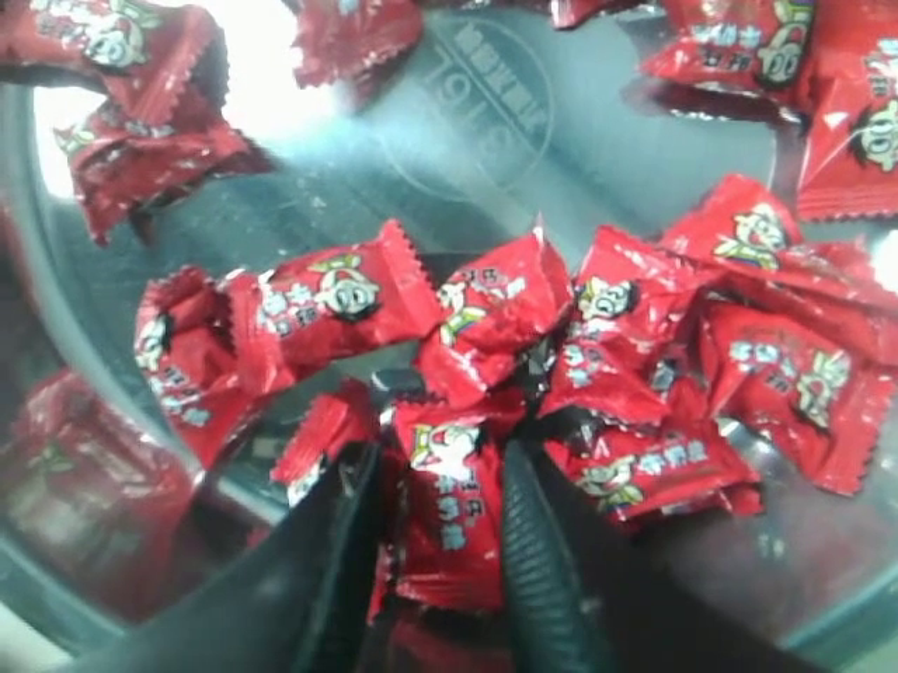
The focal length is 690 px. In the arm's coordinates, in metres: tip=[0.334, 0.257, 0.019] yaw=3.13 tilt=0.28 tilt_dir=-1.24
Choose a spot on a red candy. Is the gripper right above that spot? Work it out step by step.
Red candy: at (778, 377)
Going straight down, the gripper lands at: (448, 473)
Gap right in the picture ≈ 0.061 m
Gap up in the picture ≈ 0.020 m
Picture right, in the arm's axes = (cos(yaw), sin(yaw)) = (cos(3.13), sin(3.13)) = (-1.000, 0.012)
Picture up, in the arm's axes = (-sin(yaw), cos(yaw)) = (-0.012, -1.000)
Move = gap right * picture right + gap up * picture up = 0.061 * (-1.000, 0.012) + 0.020 * (-0.012, -1.000) = (-0.061, -0.019) m
Goal = tip + move = (0.334, 0.257) + (-0.061, -0.019) = (0.273, 0.238) m
Distance to move = sqrt((-0.061)^2 + (-0.019)^2) = 0.064 m
Lined up (within 0.02 m)? 0.064 >= 0.02, so no
